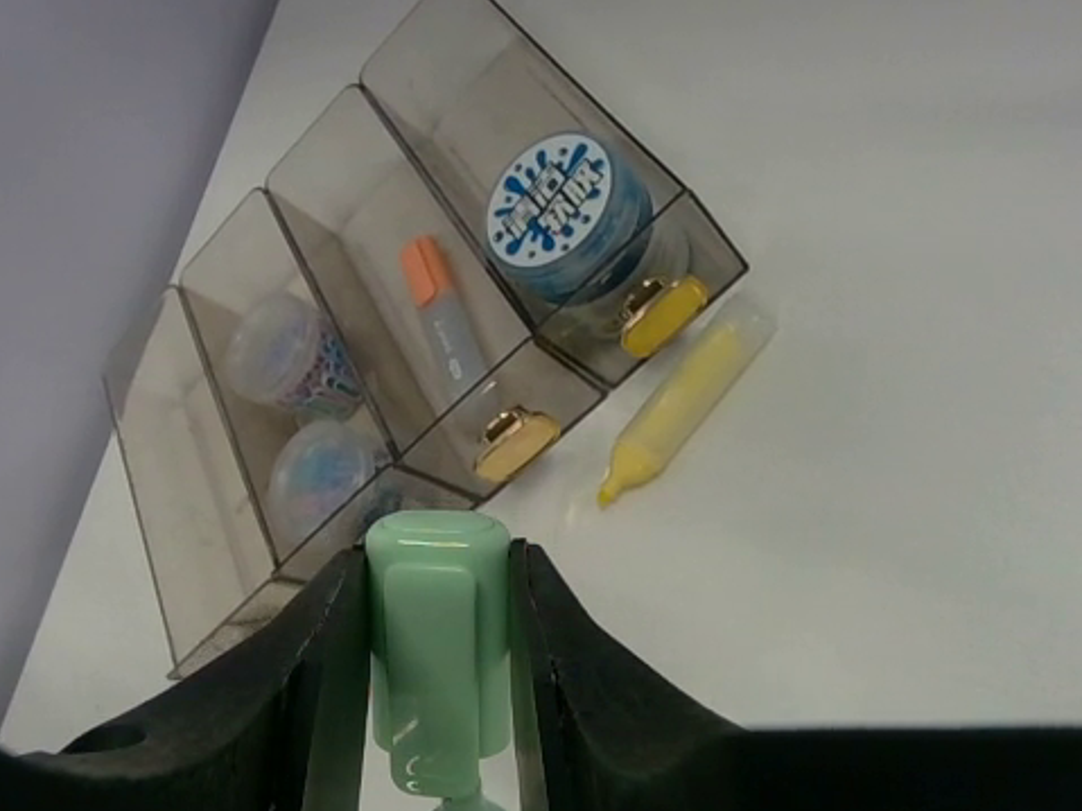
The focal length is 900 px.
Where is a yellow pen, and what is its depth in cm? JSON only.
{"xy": [685, 407], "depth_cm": 36.1}
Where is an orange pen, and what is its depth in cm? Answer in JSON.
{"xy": [432, 294], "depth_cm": 45.6}
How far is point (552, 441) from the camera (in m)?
0.40
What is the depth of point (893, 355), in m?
0.33
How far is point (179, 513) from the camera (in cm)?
50.4
